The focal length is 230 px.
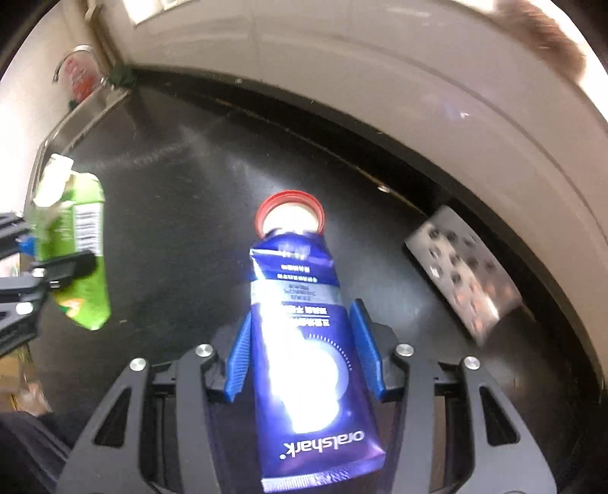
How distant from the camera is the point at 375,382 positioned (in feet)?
0.232

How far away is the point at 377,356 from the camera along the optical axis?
0.077 meters

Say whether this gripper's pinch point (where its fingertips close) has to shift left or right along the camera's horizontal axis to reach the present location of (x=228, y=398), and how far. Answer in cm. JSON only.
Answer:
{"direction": "left", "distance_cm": 2.7}

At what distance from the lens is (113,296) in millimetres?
162

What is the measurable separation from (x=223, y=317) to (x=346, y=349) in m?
0.097

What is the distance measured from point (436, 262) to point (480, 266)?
0.040 meters

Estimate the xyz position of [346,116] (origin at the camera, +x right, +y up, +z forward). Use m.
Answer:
(0.036, 0.115, 0.177)

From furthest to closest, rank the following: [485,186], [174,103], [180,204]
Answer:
[174,103] → [180,204] → [485,186]

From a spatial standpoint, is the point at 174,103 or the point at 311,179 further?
the point at 174,103

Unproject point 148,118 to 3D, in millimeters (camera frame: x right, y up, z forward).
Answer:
(-257, 214, 273)

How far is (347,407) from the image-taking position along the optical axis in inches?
3.05

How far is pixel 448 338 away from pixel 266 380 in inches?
5.35

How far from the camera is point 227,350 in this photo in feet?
0.266

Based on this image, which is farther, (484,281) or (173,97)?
(173,97)

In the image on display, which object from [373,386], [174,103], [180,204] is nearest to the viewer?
[373,386]

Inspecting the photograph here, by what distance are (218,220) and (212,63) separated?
239mm

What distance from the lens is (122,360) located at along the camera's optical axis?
13.9cm

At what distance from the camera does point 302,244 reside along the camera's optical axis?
132mm

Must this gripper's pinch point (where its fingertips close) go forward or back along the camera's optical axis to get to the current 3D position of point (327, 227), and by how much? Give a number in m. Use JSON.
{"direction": "forward", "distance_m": 0.051}

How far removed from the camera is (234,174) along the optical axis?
0.676 ft

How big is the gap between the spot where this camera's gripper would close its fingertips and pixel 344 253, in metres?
0.061

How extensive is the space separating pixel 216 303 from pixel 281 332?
8.4 centimetres

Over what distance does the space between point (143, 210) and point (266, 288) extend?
7.15 inches

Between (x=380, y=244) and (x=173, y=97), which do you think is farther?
(x=173, y=97)

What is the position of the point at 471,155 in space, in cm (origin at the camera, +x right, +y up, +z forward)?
(11.6, 6.6, 12.3)

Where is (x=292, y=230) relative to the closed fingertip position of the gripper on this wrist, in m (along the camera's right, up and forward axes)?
(-0.009, 0.048, 0.011)

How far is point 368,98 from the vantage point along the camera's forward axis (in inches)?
5.94
